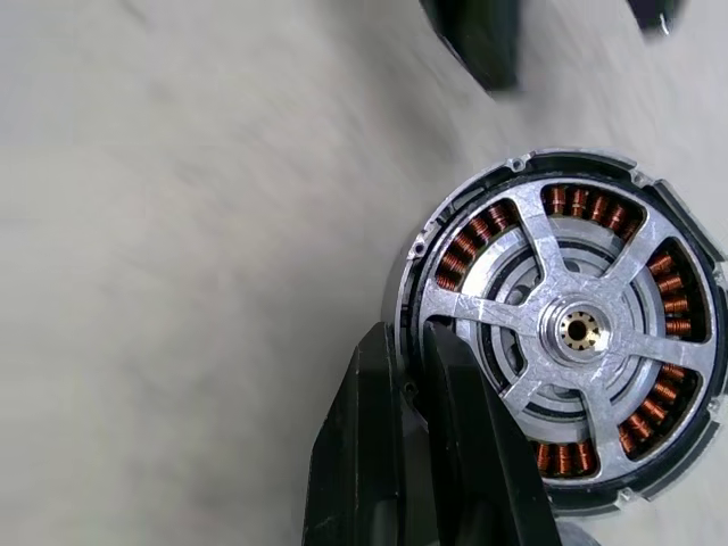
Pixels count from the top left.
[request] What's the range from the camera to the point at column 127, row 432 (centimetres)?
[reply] Roughly 9.2 centimetres.
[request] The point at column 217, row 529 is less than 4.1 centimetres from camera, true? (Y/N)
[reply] N.
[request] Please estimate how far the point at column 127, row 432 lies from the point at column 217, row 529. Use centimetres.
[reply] Roughly 2.8 centimetres.
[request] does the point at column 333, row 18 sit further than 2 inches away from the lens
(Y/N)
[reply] Y.
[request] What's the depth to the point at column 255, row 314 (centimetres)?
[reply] Roughly 10.7 centimetres.
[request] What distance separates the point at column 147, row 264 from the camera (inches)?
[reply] Roughly 3.9 inches.
